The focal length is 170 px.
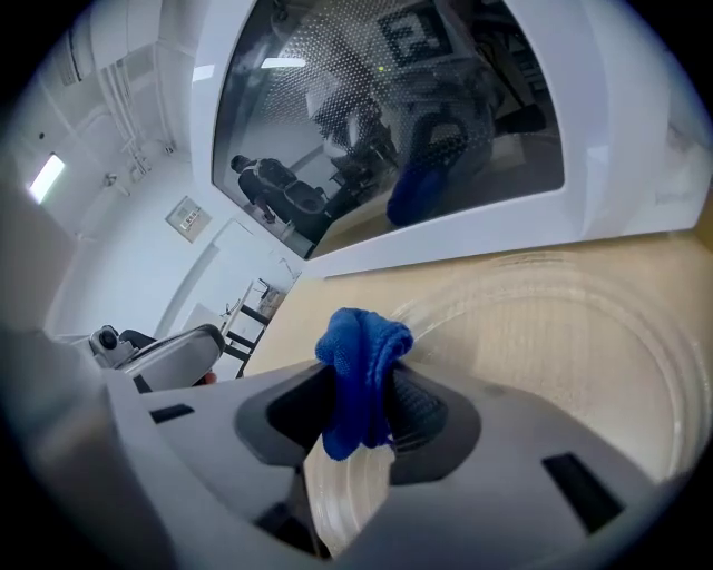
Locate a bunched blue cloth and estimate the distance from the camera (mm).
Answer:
[360,362], 90 mm

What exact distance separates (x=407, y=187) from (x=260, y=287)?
8.641 ft

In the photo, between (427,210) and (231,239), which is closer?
(427,210)

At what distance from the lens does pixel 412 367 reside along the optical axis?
0.083m

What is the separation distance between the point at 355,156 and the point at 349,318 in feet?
0.338

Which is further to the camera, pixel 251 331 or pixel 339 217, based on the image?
pixel 251 331

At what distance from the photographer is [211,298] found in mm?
1919

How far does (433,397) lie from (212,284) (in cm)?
282.2

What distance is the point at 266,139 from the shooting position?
0.302ft

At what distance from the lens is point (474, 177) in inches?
2.78

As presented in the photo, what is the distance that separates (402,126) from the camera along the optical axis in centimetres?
6.5

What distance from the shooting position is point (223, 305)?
2.005 metres

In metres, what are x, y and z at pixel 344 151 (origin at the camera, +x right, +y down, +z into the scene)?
(-0.009, -0.079, 0.088)

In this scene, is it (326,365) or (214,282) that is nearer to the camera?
(326,365)

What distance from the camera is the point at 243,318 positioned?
85.43 inches

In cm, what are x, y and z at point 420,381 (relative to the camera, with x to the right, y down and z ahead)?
(2.9, 4.7, 7.0)

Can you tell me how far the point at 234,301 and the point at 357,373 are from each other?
8.833 feet

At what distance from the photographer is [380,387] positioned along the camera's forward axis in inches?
3.47

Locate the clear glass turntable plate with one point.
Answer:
(545, 333)
